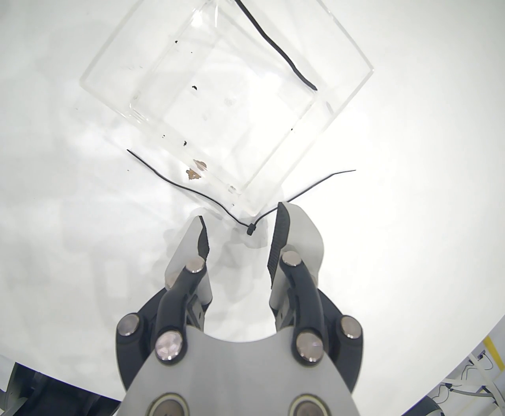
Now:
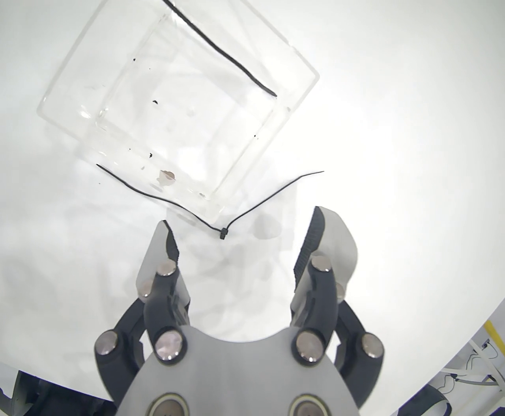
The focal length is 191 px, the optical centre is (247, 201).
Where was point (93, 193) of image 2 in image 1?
[121, 180]
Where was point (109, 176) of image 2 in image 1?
[139, 163]
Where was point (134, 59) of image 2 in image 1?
[176, 41]
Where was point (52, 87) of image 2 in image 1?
[86, 64]
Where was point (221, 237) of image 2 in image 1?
[249, 233]
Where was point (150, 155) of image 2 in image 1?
[185, 143]
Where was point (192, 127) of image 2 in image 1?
[229, 117]
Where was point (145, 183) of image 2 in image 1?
[176, 172]
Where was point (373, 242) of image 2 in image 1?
[397, 248]
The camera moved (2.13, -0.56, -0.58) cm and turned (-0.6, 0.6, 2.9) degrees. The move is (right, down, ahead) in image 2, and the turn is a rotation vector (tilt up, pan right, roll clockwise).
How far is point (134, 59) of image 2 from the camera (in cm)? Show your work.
Match in image 1: (176, 41)
Lens distortion: too large to triangulate
Estimated depth ~ 11.0 cm
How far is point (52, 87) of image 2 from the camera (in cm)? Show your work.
Match in image 1: (86, 64)
Lens distortion: too large to triangulate
Estimated depth ~ 10.4 cm
